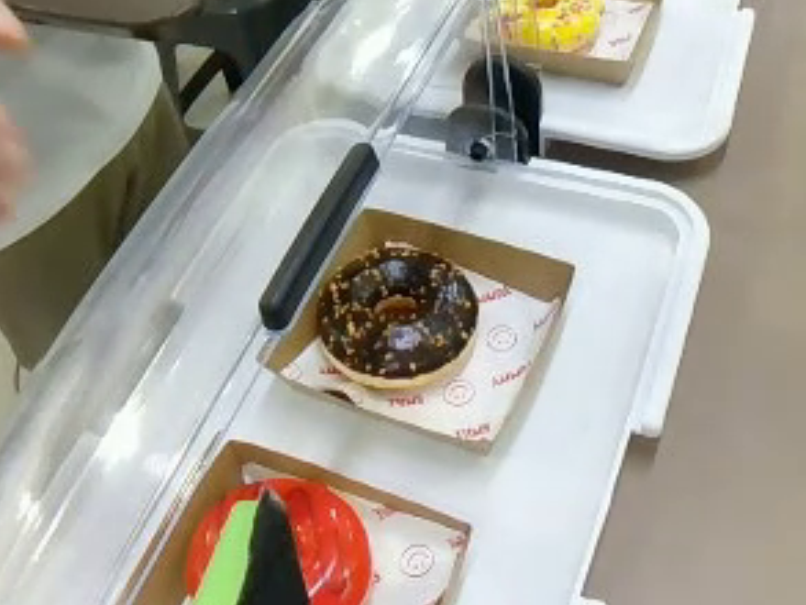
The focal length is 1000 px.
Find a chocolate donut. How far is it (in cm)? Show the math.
Pixel: (397, 309)
Endpoints: (320, 314), (477, 314)
Apparent size = 477 - 320 = 157 px
Real size ≈ 8.9 cm
Depth = focal length × real size / apparent size = 1000 × 8.9 / 157 = 56.7 cm
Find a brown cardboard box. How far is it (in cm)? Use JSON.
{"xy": [543, 276], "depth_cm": 59.0}
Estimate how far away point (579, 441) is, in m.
0.530
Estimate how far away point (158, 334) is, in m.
0.395
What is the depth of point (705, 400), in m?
0.553
